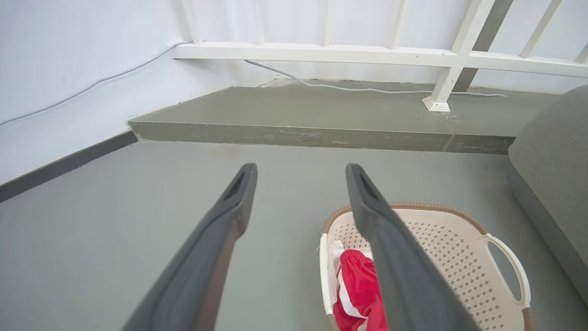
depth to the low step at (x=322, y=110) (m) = 0.764
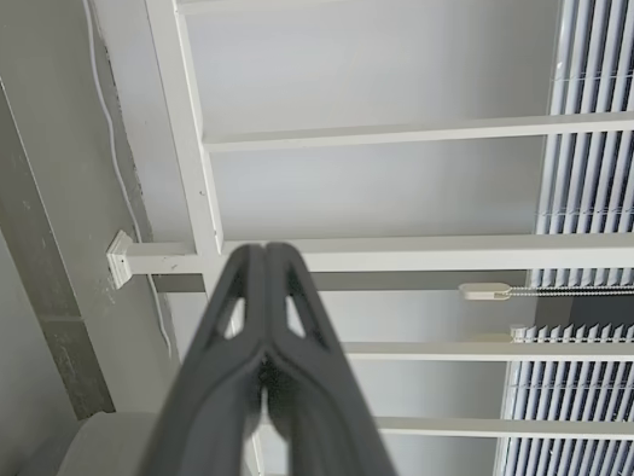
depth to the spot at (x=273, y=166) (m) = 1.118
